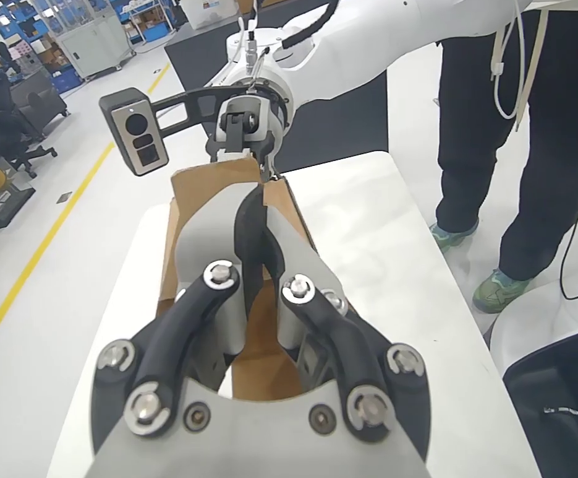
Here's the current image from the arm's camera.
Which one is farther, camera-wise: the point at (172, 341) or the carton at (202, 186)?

carton at (202, 186)

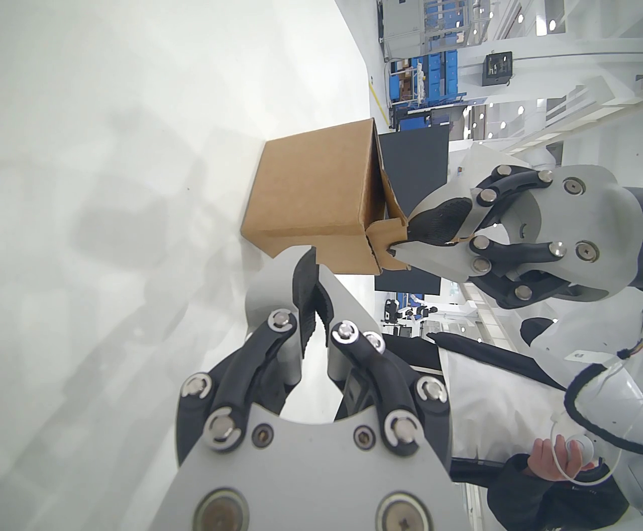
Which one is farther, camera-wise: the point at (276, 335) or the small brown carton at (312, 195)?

small brown carton at (312, 195)

